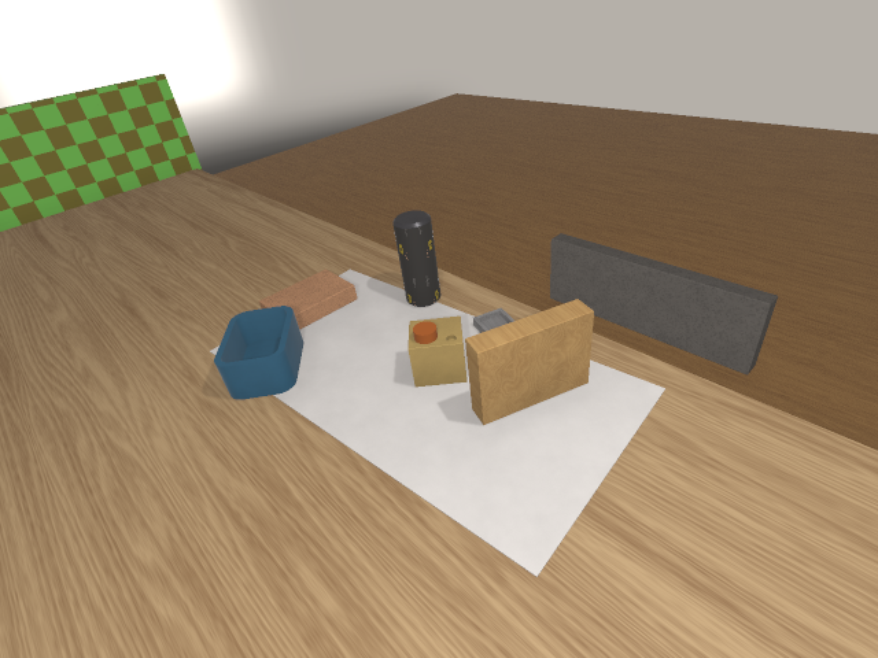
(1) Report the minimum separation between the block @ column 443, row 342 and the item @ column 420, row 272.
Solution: around 11.5 centimeters
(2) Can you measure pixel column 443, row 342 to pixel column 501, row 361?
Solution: around 9.4 centimeters
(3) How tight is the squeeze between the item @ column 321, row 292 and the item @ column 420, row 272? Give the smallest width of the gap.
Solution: around 8.0 centimeters
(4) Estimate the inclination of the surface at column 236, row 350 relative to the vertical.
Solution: around 1 deg
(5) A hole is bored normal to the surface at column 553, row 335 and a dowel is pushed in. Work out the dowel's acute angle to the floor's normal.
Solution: around 90 deg
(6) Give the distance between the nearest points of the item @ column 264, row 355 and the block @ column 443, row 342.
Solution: around 15.4 centimeters
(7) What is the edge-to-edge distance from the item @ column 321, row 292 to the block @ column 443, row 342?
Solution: around 18.3 centimeters
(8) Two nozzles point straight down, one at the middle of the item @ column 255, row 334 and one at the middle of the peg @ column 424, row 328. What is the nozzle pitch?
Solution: around 22.6 centimeters
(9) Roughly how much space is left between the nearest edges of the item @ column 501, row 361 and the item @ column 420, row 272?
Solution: around 22.1 centimeters
